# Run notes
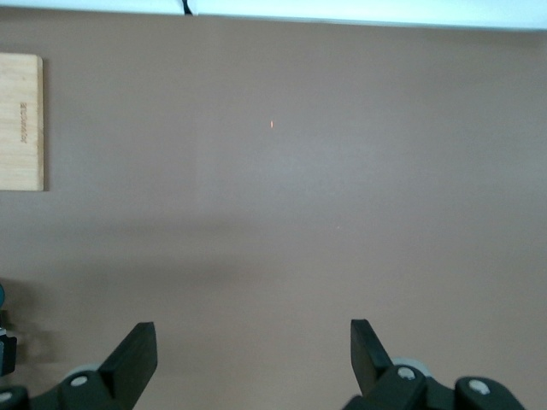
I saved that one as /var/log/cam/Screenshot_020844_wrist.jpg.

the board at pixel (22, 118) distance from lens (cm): 57.3
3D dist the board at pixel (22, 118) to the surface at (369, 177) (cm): 63.2
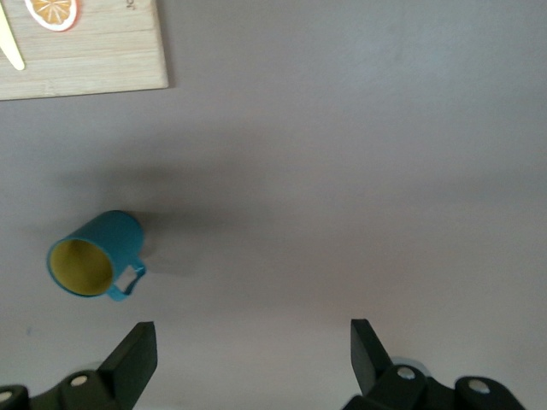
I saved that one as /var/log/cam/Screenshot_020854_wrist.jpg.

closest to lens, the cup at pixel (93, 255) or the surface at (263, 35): surface at (263, 35)
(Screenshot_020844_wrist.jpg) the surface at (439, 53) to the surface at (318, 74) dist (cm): 23.6
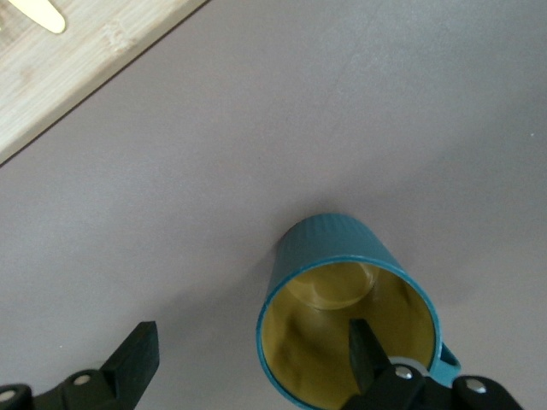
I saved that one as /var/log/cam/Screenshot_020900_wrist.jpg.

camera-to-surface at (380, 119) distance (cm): 21.5
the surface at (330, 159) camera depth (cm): 22.2
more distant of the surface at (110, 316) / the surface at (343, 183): surface at (110, 316)
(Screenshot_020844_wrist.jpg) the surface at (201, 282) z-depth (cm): 61.9
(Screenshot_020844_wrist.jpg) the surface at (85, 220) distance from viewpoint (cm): 60.2
